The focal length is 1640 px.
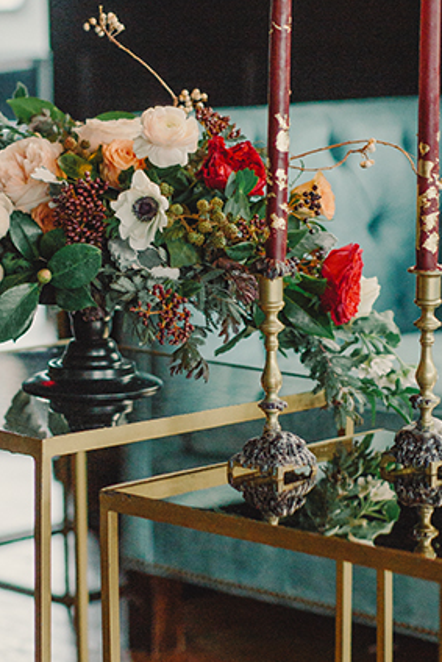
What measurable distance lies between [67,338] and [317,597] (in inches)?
24.1

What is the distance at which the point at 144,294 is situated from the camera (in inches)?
69.5

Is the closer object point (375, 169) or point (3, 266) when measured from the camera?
point (3, 266)

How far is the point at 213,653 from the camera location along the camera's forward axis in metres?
2.80

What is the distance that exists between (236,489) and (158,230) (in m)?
0.31

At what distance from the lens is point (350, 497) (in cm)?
155

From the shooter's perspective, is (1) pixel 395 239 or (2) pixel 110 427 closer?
(2) pixel 110 427

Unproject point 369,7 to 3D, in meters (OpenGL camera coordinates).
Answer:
(0.33, 0.72, -3.71)

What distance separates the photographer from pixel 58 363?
195 cm

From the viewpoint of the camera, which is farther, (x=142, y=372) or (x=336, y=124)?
(x=336, y=124)

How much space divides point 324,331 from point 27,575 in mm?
1743

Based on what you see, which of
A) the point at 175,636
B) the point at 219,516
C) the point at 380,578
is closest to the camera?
the point at 219,516

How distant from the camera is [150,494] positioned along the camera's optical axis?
1.57 meters

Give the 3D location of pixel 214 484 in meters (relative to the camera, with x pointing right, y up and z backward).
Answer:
(-0.01, -0.15, -1.61)

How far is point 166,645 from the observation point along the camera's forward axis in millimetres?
2804

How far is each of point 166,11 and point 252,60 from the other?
28 centimetres

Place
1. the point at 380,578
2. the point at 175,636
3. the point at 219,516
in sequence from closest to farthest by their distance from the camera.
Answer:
the point at 219,516
the point at 380,578
the point at 175,636

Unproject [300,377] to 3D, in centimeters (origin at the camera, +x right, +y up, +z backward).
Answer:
(10, -6, -199)

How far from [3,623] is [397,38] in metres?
1.58

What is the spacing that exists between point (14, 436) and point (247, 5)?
2463 mm

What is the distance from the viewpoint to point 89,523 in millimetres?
3697

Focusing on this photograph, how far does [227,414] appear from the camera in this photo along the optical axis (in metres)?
1.83

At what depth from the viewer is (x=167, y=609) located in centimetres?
278
